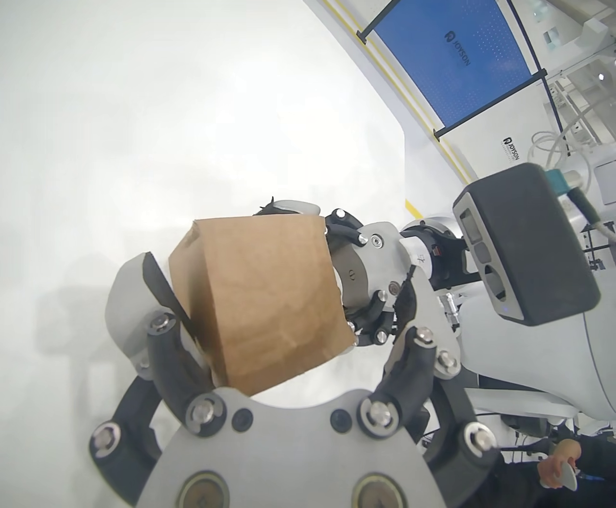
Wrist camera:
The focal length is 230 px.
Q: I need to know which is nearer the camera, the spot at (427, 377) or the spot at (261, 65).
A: the spot at (427, 377)
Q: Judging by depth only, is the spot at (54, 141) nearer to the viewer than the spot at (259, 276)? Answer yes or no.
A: no
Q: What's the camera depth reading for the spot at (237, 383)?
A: 92 mm
